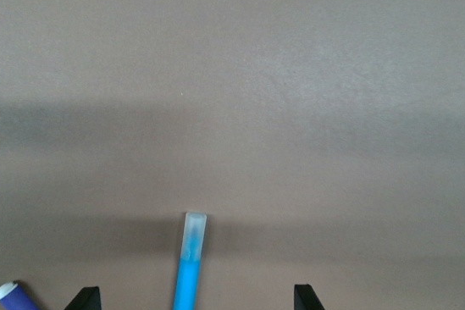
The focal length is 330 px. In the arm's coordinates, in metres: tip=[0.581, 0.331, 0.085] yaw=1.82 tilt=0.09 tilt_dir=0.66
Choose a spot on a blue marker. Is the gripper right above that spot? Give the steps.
Blue marker: at (196, 220)
Spot straight below the gripper: (200, 232)
Offset right in the picture ≈ -0.003 m
Offset up in the picture ≈ 0.008 m
Picture right, in the arm's axes = (cos(yaw), sin(yaw)) = (cos(1.82), sin(1.82)) = (-0.247, 0.969)
Picture up, in the arm's axes = (-sin(yaw), cos(yaw)) = (-0.969, -0.247)
Move = offset right * picture right + offset up * picture up = -0.003 * (-0.247, 0.969) + 0.008 * (-0.969, -0.247) = (-0.007, -0.005) m
New position = tip + move = (0.581, 0.331) + (-0.007, -0.005) = (0.574, 0.326) m
Distance to move = sqrt((-0.007)^2 + (-0.005)^2) = 0.009 m
Lined up (within 0.02 m)? 0.009 < 0.02, so yes
